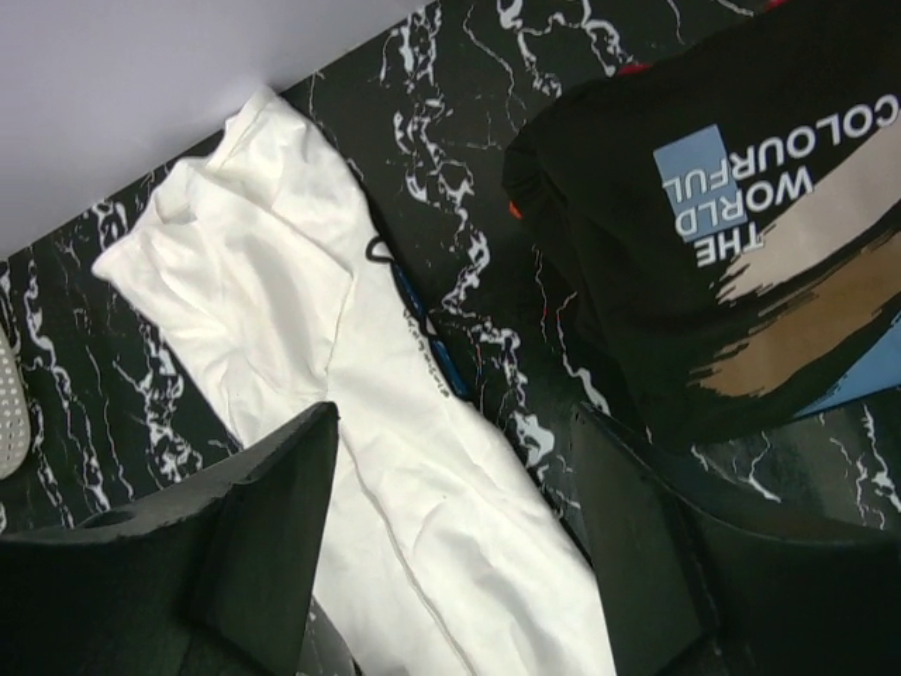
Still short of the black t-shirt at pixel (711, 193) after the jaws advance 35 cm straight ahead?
No
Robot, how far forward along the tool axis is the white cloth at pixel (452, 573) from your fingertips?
6.2 cm
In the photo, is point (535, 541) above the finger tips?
No
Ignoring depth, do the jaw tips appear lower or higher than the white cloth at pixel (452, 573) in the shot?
Higher
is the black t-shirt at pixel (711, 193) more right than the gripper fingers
Yes
